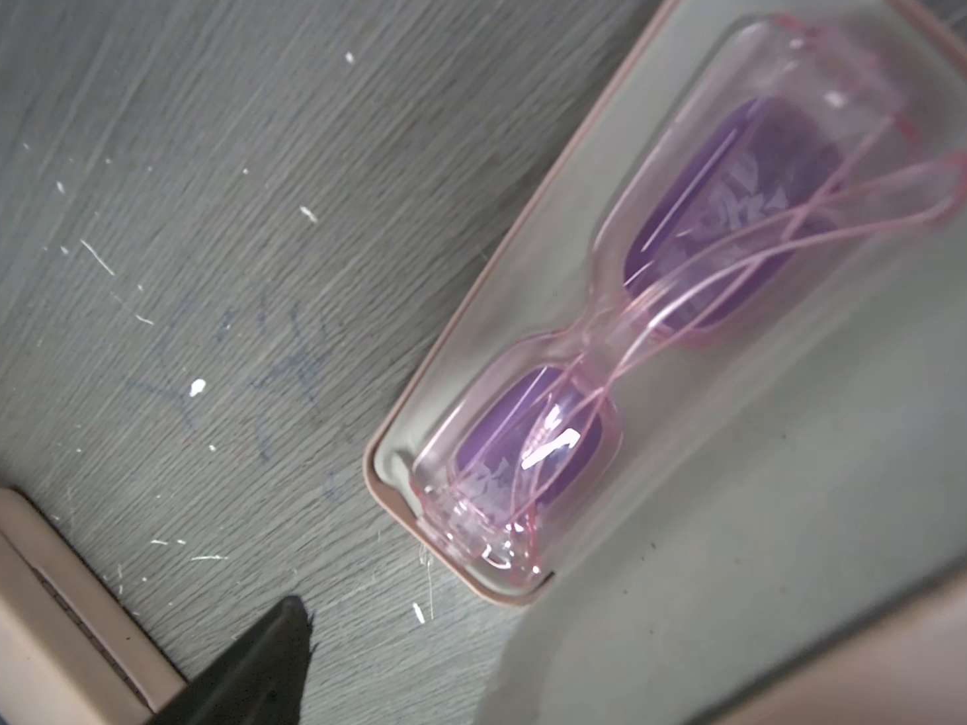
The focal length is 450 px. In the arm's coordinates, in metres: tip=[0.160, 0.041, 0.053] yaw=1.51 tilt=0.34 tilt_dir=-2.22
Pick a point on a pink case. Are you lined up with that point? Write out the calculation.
Pink case: at (510, 306)
Going straight down, the gripper lands at: (567, 493)
Error right in the image ≈ -0.018 m
Error up in the image ≈ 0.054 m
Image right, in the arm's axes = (cos(yaw), sin(yaw)) = (cos(1.51), sin(1.51)) = (0.061, 0.998)
Image up, in the arm's axes = (-sin(yaw), cos(yaw)) = (-0.998, 0.061)
Move = error right * image right + error up * image up = -0.018 * (0.061, 0.998) + 0.054 * (-0.998, 0.061) = (-0.055, -0.015) m
Goal = tip + move = (0.160, 0.041) + (-0.055, -0.015) = (0.105, 0.026) m
Length of the move = sqrt((-0.055)^2 + (-0.015)^2) = 0.057 m
Lined up (within 0.02 m)? 0.057 >= 0.02, so no
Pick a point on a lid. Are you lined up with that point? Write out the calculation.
Lid: at (869, 616)
Going straight down, the gripper lands at: (567, 493)
Error right in the image ≈ 0.087 m
Error up in the image ≈ -0.024 m
Image right, in the arm's axes = (cos(yaw), sin(yaw)) = (cos(1.51), sin(1.51)) = (0.061, 0.998)
Image up, in the arm's axes = (-sin(yaw), cos(yaw)) = (-0.998, 0.061)
Move = error right * image right + error up * image up = 0.087 * (0.061, 0.998) + (-0.024) * (-0.998, 0.061) = (0.029, 0.085) m
Goal = tip + move = (0.160, 0.041) + (0.029, 0.085) = (0.189, 0.126) m
Length of the move = sqrt(0.029^2 + 0.085^2) = 0.090 m
Lined up (within 0.02 m)? 0.090 >= 0.02, so no
